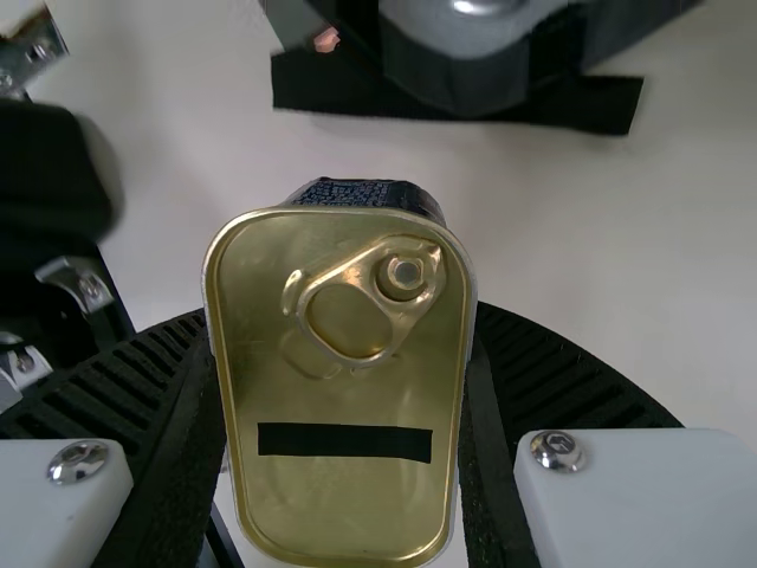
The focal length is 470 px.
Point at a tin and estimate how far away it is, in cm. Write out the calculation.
Pixel: (343, 496)
Endpoints: (219, 373), (464, 373)
Apparent size = 464 - 219 = 245 px
True size: about 5.1 cm
Distance = focal length * true size / apparent size = 470 * 5.1 / 245 = 9.8 cm
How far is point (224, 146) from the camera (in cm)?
26.5
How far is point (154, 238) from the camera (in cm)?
27.5
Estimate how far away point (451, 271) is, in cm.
8.9
